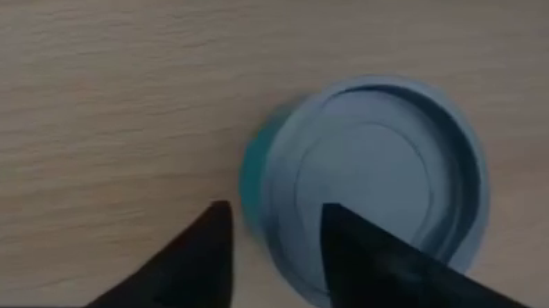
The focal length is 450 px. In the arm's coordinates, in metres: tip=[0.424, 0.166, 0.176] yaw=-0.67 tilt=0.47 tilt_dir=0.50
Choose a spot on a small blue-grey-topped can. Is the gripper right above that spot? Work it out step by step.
Small blue-grey-topped can: pixel (375, 189)
Going straight down, the gripper lands at: (285, 227)
Offset right in the picture ≈ 0.020 m
Offset up in the picture ≈ 0.010 m
Picture right, in the arm's axes = (cos(yaw), sin(yaw)) = (cos(-0.67), sin(-0.67)) = (0.784, -0.621)
Picture up, in the arm's axes = (-sin(yaw), cos(yaw)) = (0.621, 0.784)
Move = offset right · picture right + offset up · picture up = 0.020 · (0.784, -0.621) + 0.010 · (0.621, 0.784) = (0.022, -0.005) m
Target = tip + move = (0.424, 0.166) + (0.022, -0.005) = (0.446, 0.161) m
Length of the move = √(0.022² + (-0.005)²) = 0.023 m
Lined up (within 0.02 m)? 0.023 ≥ 0.02, so no
